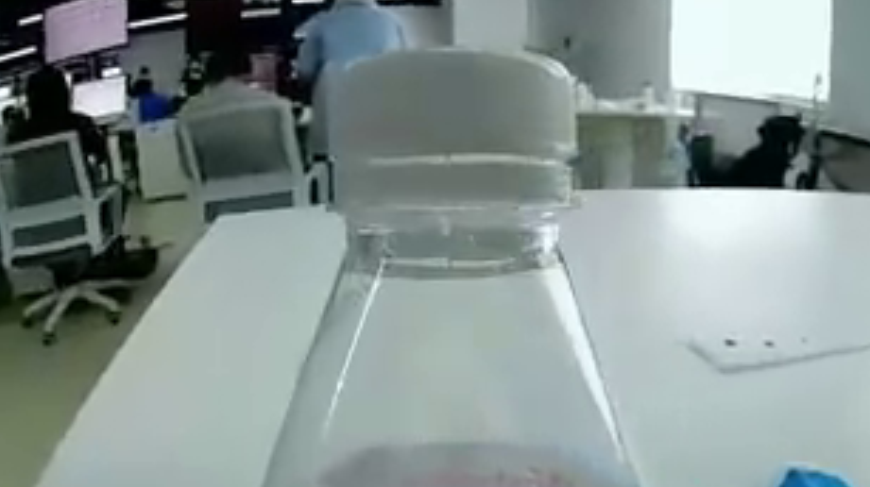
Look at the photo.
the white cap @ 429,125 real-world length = 2.9 centimetres
